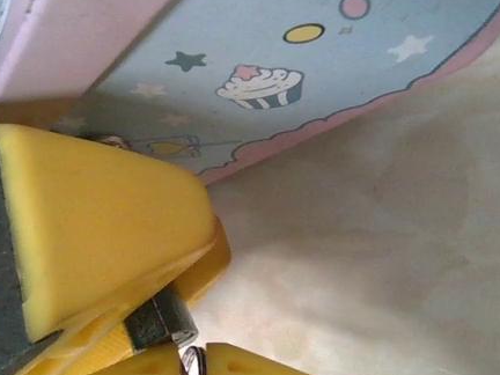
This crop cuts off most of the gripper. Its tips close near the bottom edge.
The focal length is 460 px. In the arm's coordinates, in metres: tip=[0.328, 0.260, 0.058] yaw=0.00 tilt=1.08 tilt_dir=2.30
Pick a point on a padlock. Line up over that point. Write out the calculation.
Padlock: at (161, 318)
Where the gripper would land: (191, 365)
Gap right in the picture ~ -0.003 m
Gap up in the picture ~ 0.010 m
Picture right, in the arm's axes = (cos(yaw), sin(yaw)) = (cos(0.00), sin(0.00)) = (1.000, 0.000)
Picture up, in the arm's axes = (-sin(yaw), cos(yaw)) = (0.000, 1.000)
Move = gap right * picture right + gap up * picture up = -0.003 * (1.000, 0.000) + 0.010 * (0.000, 1.000) = (-0.003, 0.010) m
New position = tip + move = (0.328, 0.260) + (-0.003, 0.010) = (0.325, 0.270) m
Length of the move = sqrt((-0.003)**2 + 0.010**2) = 0.010 m
Lined up before the move (within 0.02 m)? 0.010 < 0.02, so yes
